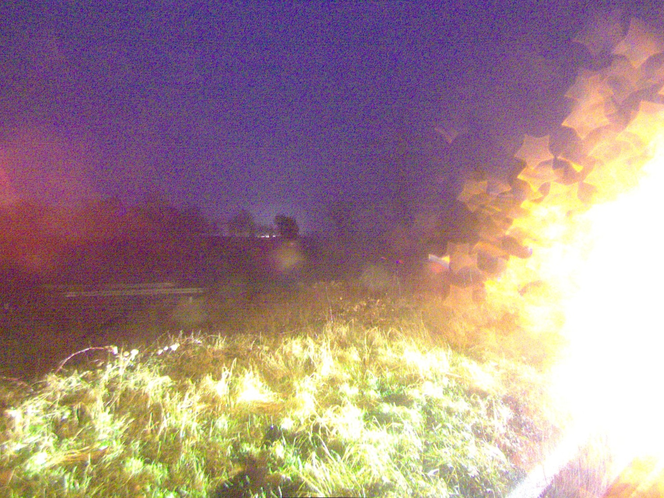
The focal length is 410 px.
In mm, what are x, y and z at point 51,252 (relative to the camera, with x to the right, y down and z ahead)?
(-48097, 625, 69493)

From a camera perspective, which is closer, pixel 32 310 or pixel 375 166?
pixel 375 166

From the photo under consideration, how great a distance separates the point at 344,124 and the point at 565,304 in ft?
28.3

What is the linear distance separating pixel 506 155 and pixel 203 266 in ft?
223

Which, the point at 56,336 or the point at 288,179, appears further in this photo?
the point at 56,336

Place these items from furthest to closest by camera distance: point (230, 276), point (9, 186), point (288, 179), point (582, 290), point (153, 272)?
1. point (153, 272)
2. point (230, 276)
3. point (9, 186)
4. point (582, 290)
5. point (288, 179)

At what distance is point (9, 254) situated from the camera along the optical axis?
213 feet

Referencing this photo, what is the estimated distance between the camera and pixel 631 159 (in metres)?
27.5

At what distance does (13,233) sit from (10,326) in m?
60.5

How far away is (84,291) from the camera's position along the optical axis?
27.5m

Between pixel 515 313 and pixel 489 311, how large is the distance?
1.82ft

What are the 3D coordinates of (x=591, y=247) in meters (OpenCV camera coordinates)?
(18.14, -0.12, 29.23)

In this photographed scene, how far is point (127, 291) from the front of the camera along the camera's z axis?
27.6 m

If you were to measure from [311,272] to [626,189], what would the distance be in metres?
37.5

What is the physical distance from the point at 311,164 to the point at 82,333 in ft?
89.0

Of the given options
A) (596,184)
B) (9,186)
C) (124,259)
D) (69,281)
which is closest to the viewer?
(596,184)

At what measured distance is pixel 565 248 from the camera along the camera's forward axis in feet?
88.4

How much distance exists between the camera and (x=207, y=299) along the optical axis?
24.0m

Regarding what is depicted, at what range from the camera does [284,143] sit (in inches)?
74.5

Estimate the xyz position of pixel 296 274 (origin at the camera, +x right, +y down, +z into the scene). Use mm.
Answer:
(-4694, 3178, 54314)

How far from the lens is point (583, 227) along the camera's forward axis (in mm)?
25996

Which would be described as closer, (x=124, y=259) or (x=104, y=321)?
(x=104, y=321)

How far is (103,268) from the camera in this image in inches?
2491
